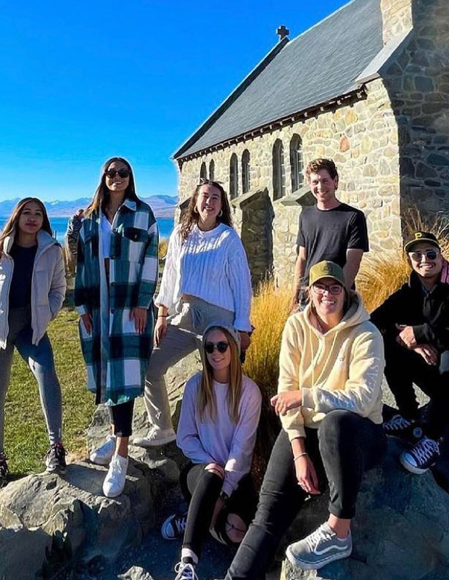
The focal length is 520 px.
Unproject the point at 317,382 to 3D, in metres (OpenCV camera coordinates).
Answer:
(0.55, 0.54, 3.07)

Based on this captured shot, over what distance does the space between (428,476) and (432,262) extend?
1.38 m

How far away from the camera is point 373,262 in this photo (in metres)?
7.37

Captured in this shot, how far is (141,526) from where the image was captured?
137 inches

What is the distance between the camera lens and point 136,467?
376 centimetres

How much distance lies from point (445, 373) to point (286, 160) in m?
10.5

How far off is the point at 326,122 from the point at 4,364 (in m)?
8.90

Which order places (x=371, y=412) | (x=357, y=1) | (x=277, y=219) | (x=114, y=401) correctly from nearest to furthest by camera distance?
(x=371, y=412) < (x=114, y=401) < (x=277, y=219) < (x=357, y=1)

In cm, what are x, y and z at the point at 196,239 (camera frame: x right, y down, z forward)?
(-19, -36, 376)

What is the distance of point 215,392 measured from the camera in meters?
3.35

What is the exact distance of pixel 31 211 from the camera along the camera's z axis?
3.86m

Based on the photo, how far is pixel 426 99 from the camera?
8.77 metres

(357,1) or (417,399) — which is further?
(357,1)

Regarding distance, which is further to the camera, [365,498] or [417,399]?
[417,399]

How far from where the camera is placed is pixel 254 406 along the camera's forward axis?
130 inches

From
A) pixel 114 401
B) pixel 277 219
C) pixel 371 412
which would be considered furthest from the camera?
pixel 277 219

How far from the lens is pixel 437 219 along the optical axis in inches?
341

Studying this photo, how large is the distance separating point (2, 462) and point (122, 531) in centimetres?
129

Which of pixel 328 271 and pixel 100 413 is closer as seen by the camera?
pixel 328 271

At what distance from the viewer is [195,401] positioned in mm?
3424

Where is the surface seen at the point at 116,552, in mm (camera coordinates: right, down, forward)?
(-666, 1621, 3269)

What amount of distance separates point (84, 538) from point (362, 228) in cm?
295

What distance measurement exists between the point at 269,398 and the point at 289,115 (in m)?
9.42
